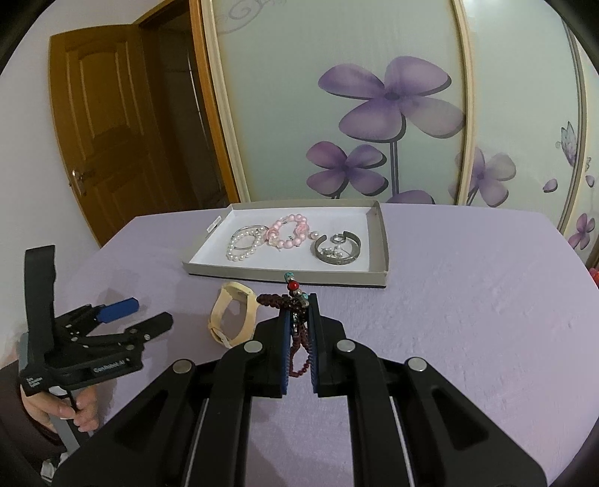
What's the distance between point (108, 246) and the tray seen at (377, 279)? Approximately 65.9 cm.
depth of point (210, 304) Approximately 28.6 cm.
Does point (108, 246) appear closer to the camera than the tray seen at (377, 279) in this picture? (Y/N) N.
